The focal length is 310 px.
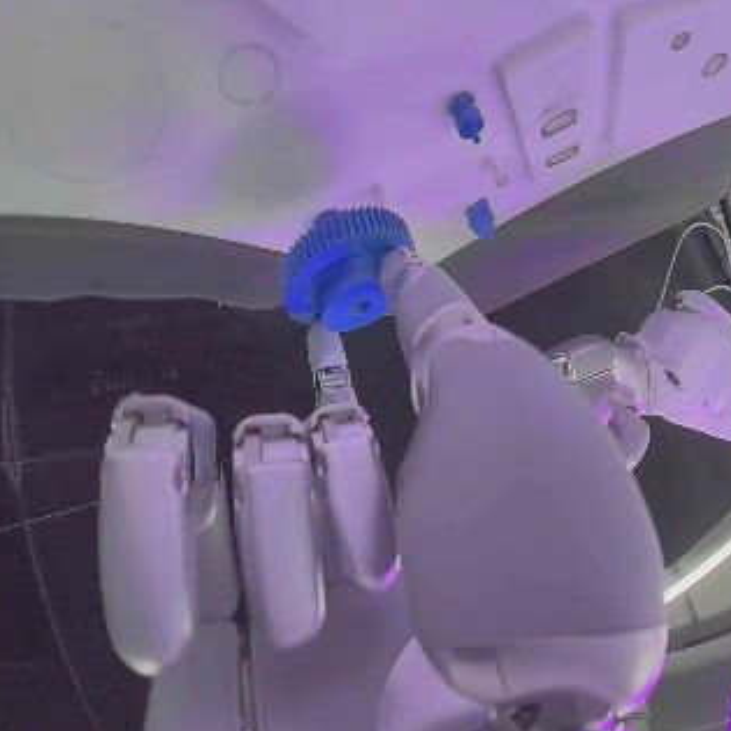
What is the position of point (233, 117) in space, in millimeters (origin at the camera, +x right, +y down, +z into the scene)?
(-57, -82, 112)

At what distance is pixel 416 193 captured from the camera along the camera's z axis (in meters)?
0.205

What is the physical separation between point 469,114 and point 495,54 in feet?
0.091

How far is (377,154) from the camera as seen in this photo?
160 mm

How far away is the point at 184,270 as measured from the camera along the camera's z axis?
0.197m

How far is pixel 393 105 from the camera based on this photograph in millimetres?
132

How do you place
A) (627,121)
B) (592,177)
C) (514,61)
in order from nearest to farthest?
(514,61)
(627,121)
(592,177)

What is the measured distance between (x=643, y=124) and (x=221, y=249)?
311 millimetres

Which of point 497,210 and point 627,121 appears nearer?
point 627,121

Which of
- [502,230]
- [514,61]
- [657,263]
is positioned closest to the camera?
[514,61]

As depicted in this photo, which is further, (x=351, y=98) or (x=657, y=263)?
(x=657, y=263)

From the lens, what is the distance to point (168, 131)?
0.103 metres

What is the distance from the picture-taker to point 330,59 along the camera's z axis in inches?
4.03

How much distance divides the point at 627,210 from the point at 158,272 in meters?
0.509

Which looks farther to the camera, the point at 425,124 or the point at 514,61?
the point at 425,124

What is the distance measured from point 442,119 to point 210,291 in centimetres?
19.5

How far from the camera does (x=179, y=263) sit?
7.43 inches

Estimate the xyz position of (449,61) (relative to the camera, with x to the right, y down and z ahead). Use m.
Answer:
(0.033, -0.110, 0.113)

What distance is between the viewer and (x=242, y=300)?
26.9 centimetres

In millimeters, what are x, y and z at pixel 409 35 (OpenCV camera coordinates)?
(13, -105, 98)

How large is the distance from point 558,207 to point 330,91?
267 millimetres

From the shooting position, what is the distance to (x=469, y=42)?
104mm

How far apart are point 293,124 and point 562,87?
13.9 cm
